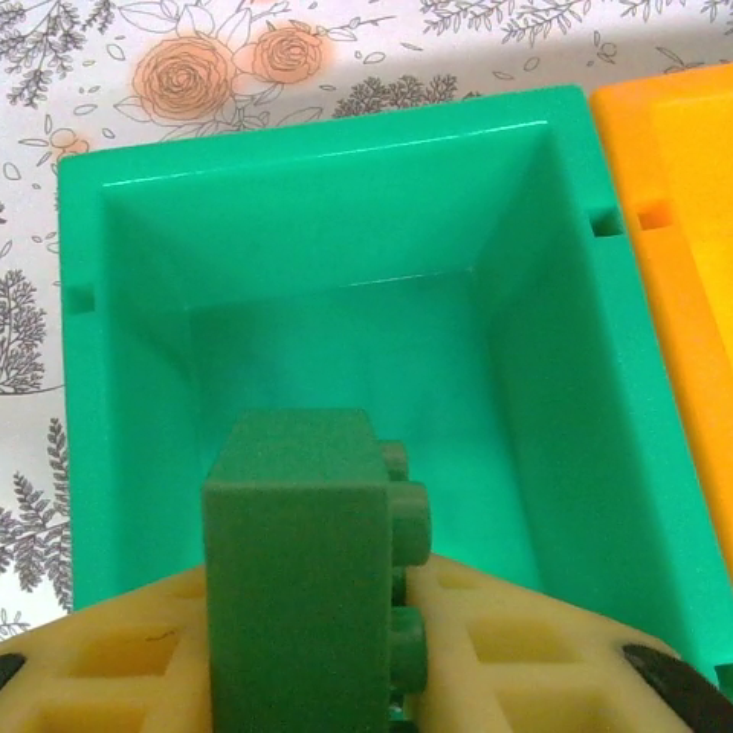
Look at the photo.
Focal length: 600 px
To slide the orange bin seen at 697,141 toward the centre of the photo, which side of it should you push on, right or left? right
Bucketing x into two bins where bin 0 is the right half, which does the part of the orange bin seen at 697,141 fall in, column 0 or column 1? column 0
